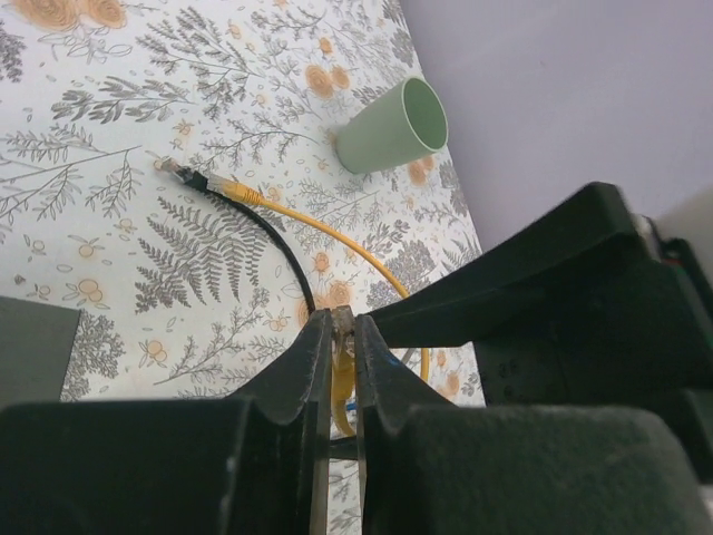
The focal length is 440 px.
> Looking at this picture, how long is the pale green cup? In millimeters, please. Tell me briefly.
Along its longest axis, the pale green cup measures 122 millimetres.
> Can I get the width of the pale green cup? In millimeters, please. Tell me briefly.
The breadth of the pale green cup is about 70 millimetres.
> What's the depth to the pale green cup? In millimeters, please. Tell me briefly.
The distance between the lens and the pale green cup is 411 millimetres.
